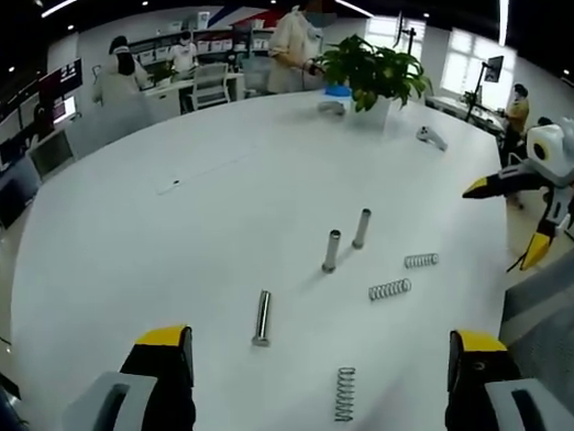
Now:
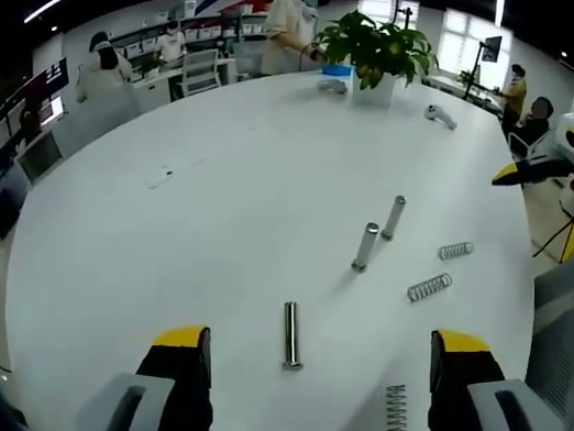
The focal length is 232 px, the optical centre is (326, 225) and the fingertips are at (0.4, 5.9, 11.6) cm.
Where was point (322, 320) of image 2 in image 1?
[291, 309]
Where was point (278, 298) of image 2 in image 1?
[257, 288]
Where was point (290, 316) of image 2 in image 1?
[265, 301]
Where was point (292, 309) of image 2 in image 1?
[267, 297]
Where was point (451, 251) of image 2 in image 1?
[416, 260]
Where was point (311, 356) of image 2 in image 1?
[278, 336]
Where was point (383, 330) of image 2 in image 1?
[342, 322]
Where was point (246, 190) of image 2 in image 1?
[242, 201]
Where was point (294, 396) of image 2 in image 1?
[261, 368]
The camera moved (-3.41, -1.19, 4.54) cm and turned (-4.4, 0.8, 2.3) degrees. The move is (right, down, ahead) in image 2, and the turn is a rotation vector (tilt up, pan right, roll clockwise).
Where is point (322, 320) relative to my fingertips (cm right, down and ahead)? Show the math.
In image 1: (291, 309)
Lens distortion: too large to triangulate
Estimated depth: about 19.3 cm
Right of the camera: about -0.3 cm
Down from the camera: about 8.4 cm
From the fingertips = (right, down, depth) - fingertips = (-0.3, 8.4, 19.3) - (0.4, 5.9, 11.6) = (-0.7, 2.5, 7.7) cm
Between the fingers? no
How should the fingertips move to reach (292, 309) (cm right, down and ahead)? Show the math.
In image 1: (267, 297)
Lens distortion: small
Without the rotation = (267, 297) rotated by (4.4, -0.8, -2.3) degrees = (267, 280)
Shift in y = 280 - 309 = -29 px
Pixels from centre = 280 - 225 = 55 px
Depth = (focal length * move down - pixels from centre * move ahead) / shift = (232 * (-1.19) - 55 * 4.54) / (-29) = (-276.08 - 249.7) / (-29) = -525.78 / (-29) = 18.1 cm
Right of the camera: about -2.8 cm
Down from the camera: about 7.0 cm
From the fingertips = (right, down, depth) - fingertips = (-2.8, 7.0, 18.1) - (0.4, 5.9, 11.6) = (-3.2, 1.1, 6.5) cm
Between the fingers? no
